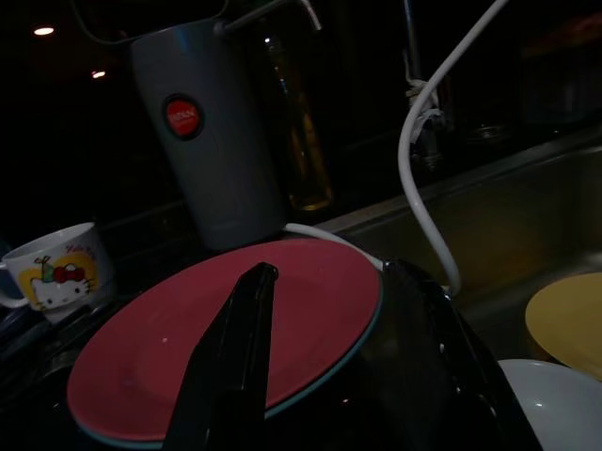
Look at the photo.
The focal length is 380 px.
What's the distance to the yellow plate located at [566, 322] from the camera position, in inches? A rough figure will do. 19
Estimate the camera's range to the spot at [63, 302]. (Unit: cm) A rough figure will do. 37
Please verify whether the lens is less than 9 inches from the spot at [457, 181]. no
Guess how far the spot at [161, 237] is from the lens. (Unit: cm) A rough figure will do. 54
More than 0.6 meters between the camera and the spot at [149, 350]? no
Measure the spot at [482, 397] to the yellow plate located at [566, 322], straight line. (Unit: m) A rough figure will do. 0.52
